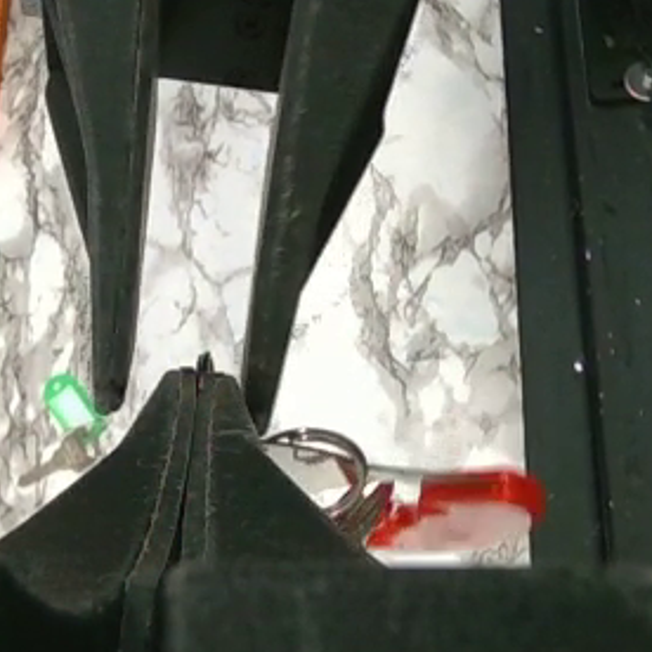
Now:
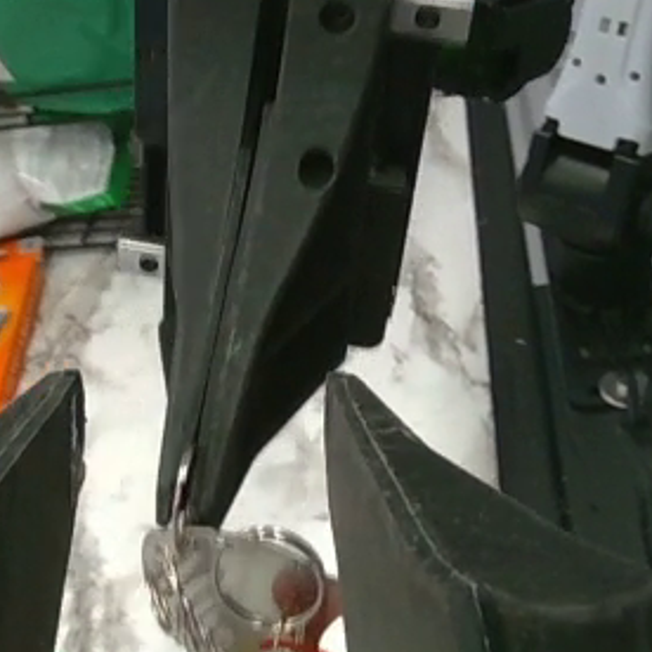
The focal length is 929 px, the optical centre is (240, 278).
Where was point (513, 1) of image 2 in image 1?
out of view
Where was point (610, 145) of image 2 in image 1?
out of view
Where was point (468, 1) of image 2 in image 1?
moved
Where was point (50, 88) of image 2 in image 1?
out of view
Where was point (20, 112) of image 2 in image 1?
out of view
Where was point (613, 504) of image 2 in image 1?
[629, 204]
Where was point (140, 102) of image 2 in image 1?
moved
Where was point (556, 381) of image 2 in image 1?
[576, 74]
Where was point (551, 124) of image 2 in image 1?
out of view
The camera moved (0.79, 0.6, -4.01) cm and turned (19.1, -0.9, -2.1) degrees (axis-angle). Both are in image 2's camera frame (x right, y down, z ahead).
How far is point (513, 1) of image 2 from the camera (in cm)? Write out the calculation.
Same point in image 1: out of view, so can't triangulate
Depth by eye ≈ 32.3 cm
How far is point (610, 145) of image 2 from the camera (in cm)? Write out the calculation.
Same point in image 1: out of view, so can't triangulate
Depth by eye ≈ 52.2 cm
